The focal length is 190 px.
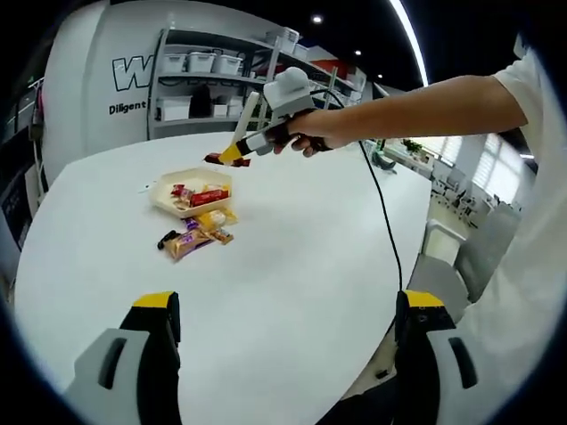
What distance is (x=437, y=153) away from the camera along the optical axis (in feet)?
11.522

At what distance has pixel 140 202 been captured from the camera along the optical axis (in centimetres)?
35.8

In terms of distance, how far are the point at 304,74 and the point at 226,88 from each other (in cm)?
285.1

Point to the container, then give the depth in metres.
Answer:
(168, 187), 0.421 metres

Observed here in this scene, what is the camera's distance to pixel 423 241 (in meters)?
0.809

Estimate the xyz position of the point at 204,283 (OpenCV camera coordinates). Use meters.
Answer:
(-0.115, 0.103, 0.243)

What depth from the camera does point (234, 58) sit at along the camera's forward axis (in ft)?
5.398

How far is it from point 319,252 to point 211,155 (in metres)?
0.273

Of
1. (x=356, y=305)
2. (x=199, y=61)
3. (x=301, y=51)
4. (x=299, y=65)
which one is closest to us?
(x=356, y=305)

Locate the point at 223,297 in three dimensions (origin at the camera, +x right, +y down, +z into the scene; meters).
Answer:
(-0.084, 0.117, 0.233)

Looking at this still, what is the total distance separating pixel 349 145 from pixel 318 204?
3.773 ft

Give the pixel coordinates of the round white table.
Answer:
(292, 248)

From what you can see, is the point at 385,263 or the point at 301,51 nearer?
the point at 385,263

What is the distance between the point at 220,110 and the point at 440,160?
4.979 meters

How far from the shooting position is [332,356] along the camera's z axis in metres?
0.181

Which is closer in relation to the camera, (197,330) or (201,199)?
(197,330)

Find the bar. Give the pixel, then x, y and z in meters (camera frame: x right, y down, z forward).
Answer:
[221, 160], at (-0.111, -0.092, 0.315)

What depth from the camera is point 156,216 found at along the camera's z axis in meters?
0.334

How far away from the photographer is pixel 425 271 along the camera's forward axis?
0.662m

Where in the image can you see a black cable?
[384, 212]

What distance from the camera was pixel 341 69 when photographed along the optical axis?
11.598 feet
